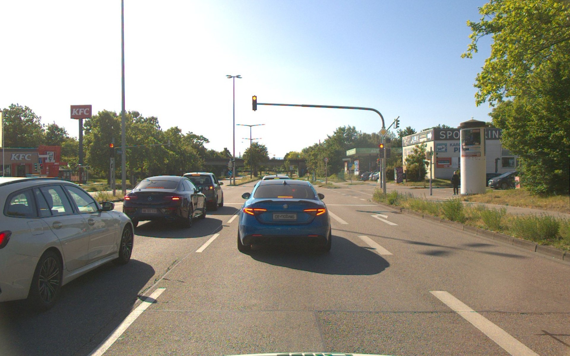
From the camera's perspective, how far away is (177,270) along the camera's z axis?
7.66 m

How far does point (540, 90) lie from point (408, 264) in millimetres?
13805

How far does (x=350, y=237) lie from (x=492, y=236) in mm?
3853

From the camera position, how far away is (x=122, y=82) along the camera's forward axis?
1178 inches

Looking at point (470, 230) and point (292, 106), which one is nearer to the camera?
point (470, 230)

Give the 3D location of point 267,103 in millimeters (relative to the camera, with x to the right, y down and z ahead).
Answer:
(-1326, -4172, 29166)

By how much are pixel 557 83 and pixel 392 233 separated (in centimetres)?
1050

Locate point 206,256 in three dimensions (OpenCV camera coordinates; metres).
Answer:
(-1.55, 1.46, 8.97)

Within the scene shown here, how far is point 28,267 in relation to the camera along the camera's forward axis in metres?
4.91

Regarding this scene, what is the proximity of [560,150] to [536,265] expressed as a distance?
1207 centimetres

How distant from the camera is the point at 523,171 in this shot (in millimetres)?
20866

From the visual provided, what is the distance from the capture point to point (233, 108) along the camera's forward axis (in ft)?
216

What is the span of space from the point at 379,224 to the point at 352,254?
630 centimetres

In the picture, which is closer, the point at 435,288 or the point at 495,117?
the point at 435,288

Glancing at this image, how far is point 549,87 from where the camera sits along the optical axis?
1858cm

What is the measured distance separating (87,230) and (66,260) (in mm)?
652

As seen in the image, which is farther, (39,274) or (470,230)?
(470,230)

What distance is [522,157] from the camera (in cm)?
2103

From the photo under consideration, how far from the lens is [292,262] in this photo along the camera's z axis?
862 centimetres

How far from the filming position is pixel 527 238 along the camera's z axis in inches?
432

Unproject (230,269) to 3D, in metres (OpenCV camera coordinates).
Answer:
(-0.98, 1.49, 7.93)

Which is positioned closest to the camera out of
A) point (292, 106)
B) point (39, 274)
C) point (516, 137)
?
point (39, 274)

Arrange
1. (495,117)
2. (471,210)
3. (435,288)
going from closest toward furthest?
(435,288) → (471,210) → (495,117)
